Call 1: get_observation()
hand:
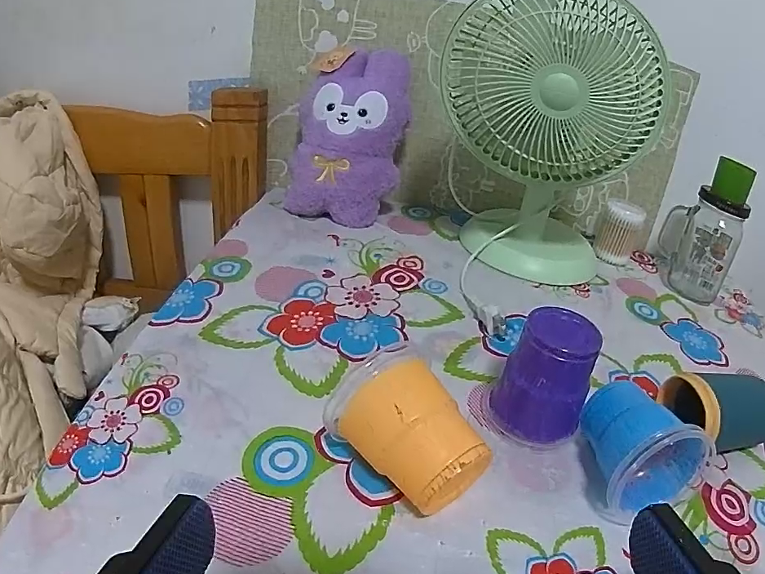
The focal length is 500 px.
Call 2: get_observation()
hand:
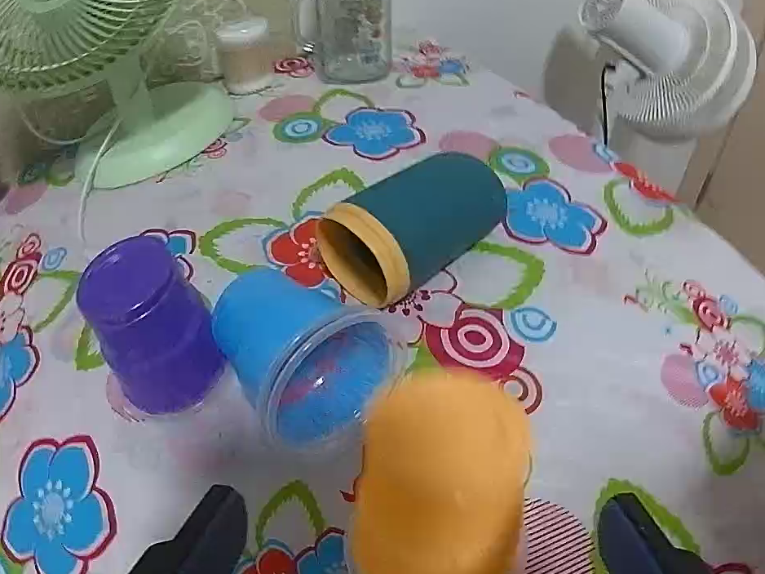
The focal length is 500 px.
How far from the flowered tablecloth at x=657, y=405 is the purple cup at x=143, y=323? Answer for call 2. Close to 26.6 cm.
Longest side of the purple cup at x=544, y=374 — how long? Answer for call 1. Around 9.5 cm, longest side.
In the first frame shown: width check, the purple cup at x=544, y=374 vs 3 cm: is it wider yes
